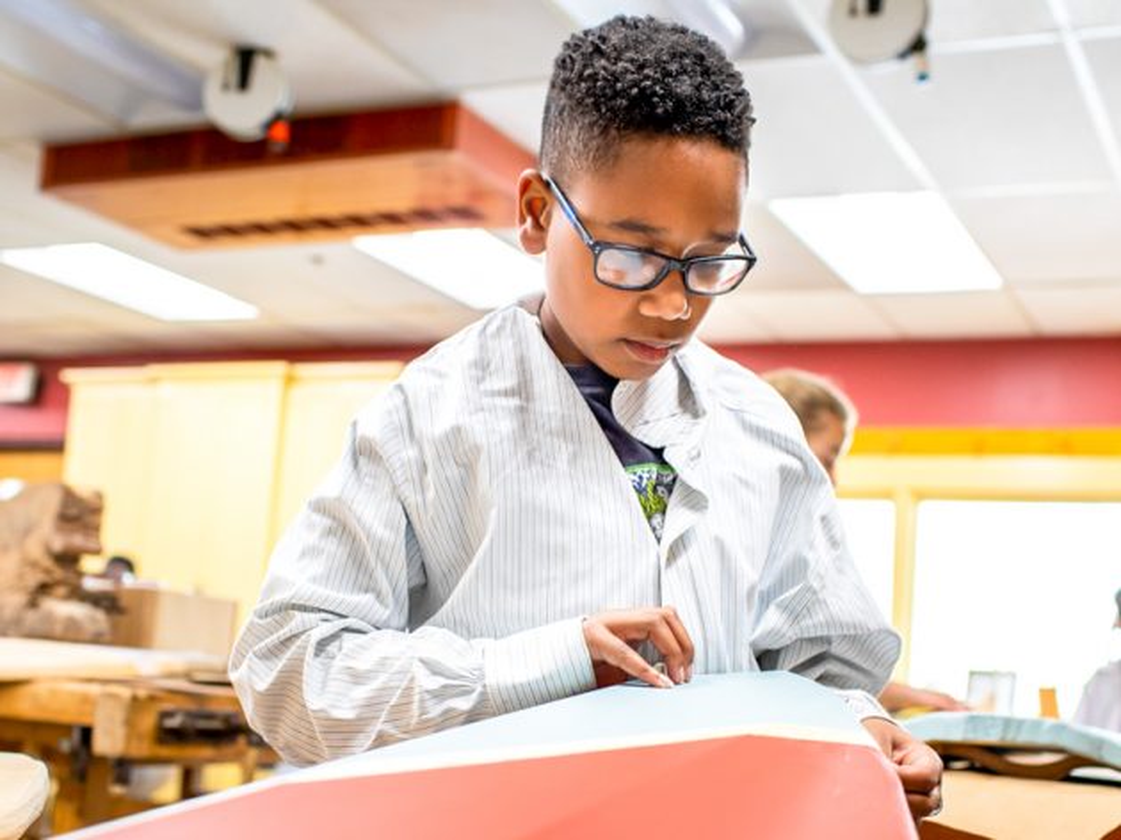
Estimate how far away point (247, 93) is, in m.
4.426
